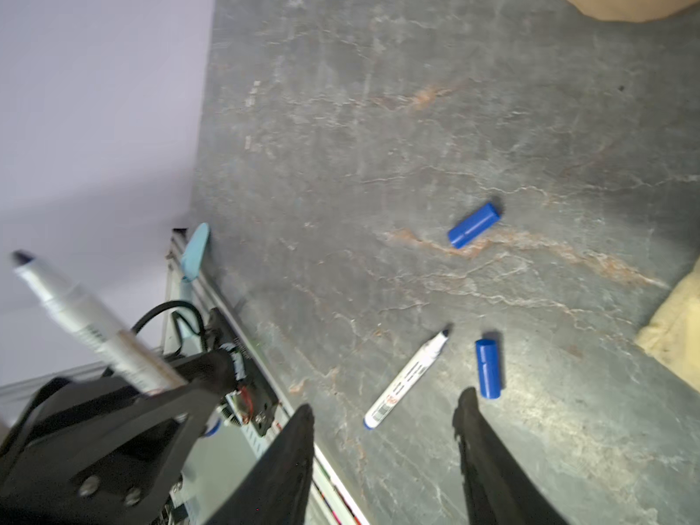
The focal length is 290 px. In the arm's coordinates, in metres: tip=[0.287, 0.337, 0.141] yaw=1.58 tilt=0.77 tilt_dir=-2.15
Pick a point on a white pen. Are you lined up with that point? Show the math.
White pen: pixel (88, 323)
Spot straight below the gripper: (505, 322)
Gap right in the picture ≈ -0.110 m
Gap up in the picture ≈ 0.022 m
Picture right, in the arm's axes = (cos(yaw), sin(yaw)) = (cos(1.58), sin(1.58)) = (-0.009, 1.000)
Picture up, in the arm's axes = (-sin(yaw), cos(yaw)) = (-1.000, -0.009)
Move = gap right * picture right + gap up * picture up = -0.110 * (-0.009, 1.000) + 0.022 * (-1.000, -0.009) = (-0.021, -0.110) m
Target = tip + move = (0.287, 0.337) + (-0.021, -0.110) = (0.266, 0.227) m
Length of the move = sqrt((-0.021)^2 + (-0.110)^2) = 0.112 m
Lined up (within 0.02 m)? 0.112 >= 0.02, so no
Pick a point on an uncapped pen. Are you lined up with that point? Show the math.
Uncapped pen: pixel (408, 377)
Spot straight below the gripper: (505, 322)
Gap right in the picture ≈ -0.067 m
Gap up in the picture ≈ -0.051 m
Picture right, in the arm's axes = (cos(yaw), sin(yaw)) = (cos(1.58), sin(1.58)) = (-0.009, 1.000)
Picture up, in the arm's axes = (-sin(yaw), cos(yaw)) = (-1.000, -0.009)
Move = gap right * picture right + gap up * picture up = -0.067 * (-0.009, 1.000) + (-0.051) * (-1.000, -0.009) = (0.052, -0.067) m
Target = tip + move = (0.287, 0.337) + (0.052, -0.067) = (0.339, 0.270) m
Length of the move = sqrt(0.052^2 + (-0.067)^2) = 0.085 m
Lined up (within 0.02 m)? 0.085 >= 0.02, so no
